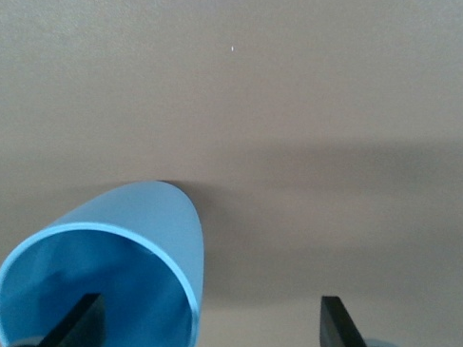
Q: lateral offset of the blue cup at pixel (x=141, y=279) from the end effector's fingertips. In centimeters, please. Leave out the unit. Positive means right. -4.6
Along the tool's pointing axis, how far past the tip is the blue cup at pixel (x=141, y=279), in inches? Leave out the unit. 1.8
